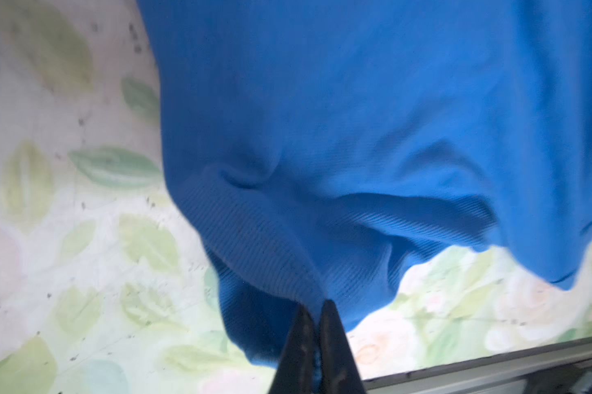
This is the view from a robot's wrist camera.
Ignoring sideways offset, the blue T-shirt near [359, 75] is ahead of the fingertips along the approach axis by 0.089 metres.
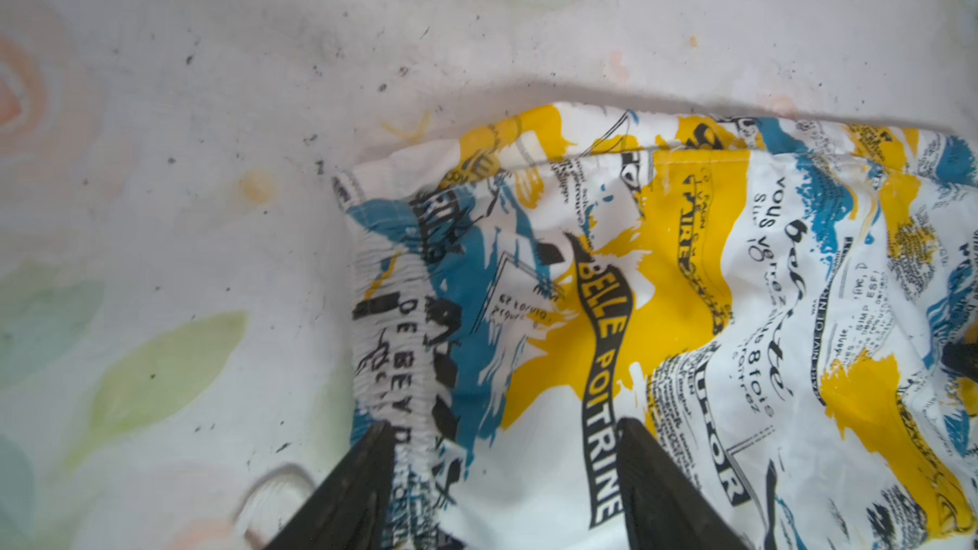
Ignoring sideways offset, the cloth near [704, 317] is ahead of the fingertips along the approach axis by 0.071 metres.
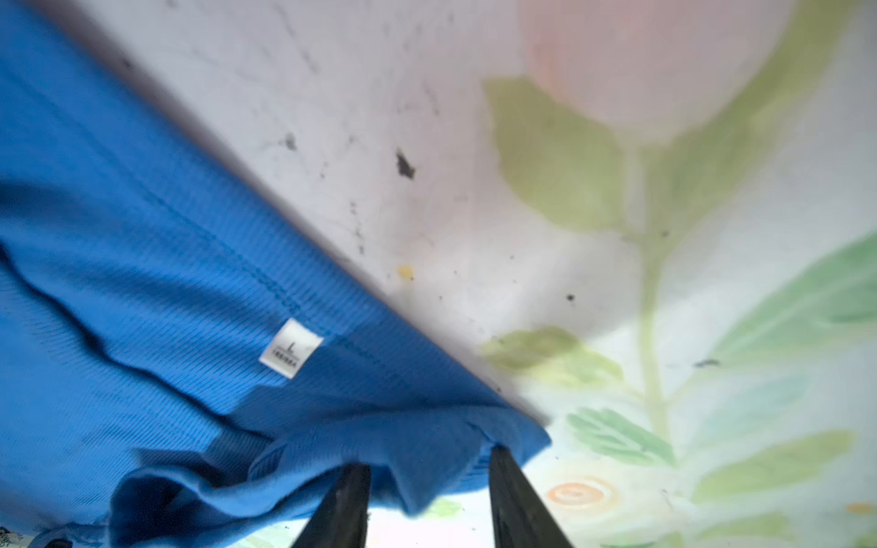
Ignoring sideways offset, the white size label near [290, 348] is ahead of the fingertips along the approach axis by 0.020 metres.
